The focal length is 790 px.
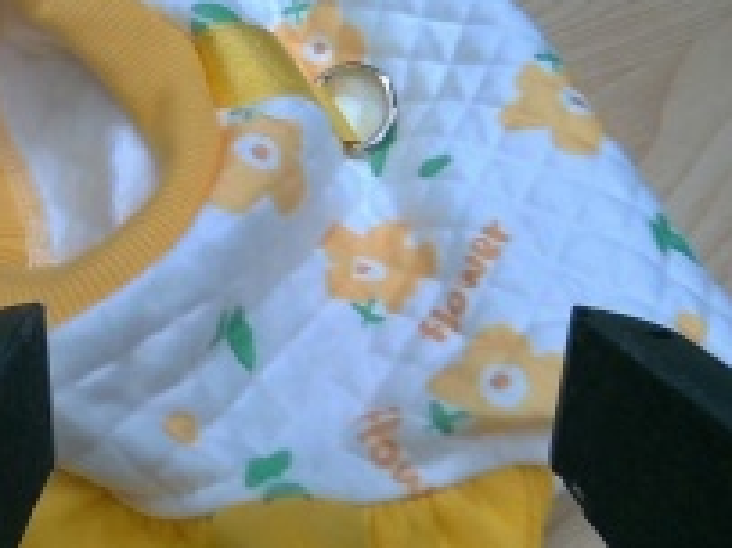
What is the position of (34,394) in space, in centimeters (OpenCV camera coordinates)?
(-3.9, 1.4, 8.6)

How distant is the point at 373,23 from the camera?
8.22 inches

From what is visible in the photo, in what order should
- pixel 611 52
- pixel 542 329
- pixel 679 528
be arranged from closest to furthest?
pixel 679 528 → pixel 542 329 → pixel 611 52

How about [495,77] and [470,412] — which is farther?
[495,77]

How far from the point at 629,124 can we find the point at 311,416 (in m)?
0.14

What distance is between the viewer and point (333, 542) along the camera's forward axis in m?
0.13

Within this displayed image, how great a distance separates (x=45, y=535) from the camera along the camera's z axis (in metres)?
0.13

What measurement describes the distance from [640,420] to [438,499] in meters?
0.07

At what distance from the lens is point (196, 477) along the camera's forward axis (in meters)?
0.13

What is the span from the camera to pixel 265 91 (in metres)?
0.17

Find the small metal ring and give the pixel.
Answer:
(358,102)

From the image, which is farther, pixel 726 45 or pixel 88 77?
pixel 726 45

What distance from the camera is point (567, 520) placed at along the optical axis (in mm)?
167

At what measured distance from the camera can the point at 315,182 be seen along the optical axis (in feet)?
0.56

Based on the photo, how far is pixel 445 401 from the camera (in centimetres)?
14.6

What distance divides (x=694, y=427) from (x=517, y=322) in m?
0.08

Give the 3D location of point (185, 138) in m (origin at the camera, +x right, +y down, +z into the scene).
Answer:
(-0.037, -0.027, 0.156)

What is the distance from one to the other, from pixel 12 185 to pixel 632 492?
147mm
